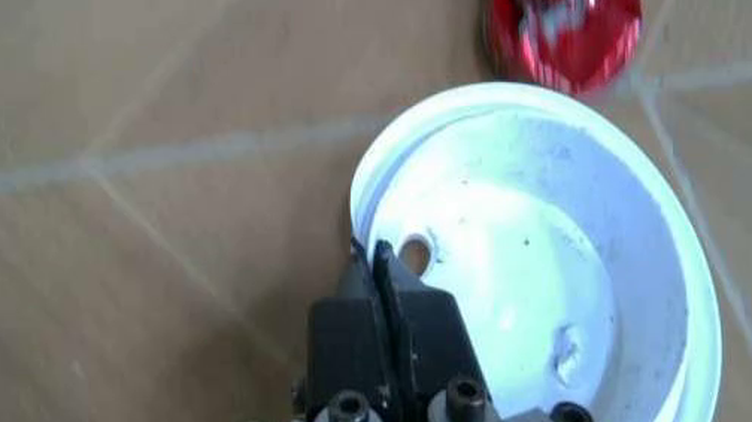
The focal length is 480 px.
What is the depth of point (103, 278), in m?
0.159
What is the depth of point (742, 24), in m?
0.206
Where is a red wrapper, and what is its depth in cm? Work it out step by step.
Position in the image: (563, 11)
Endpoints: (487, 4), (640, 4)
Apparent span = 640 - 487 = 153 px
True span ≈ 5.9 cm
Depth = focal length × true span / apparent span = 480 × 5.9 / 153 = 18.5 cm
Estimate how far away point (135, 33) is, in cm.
19.4
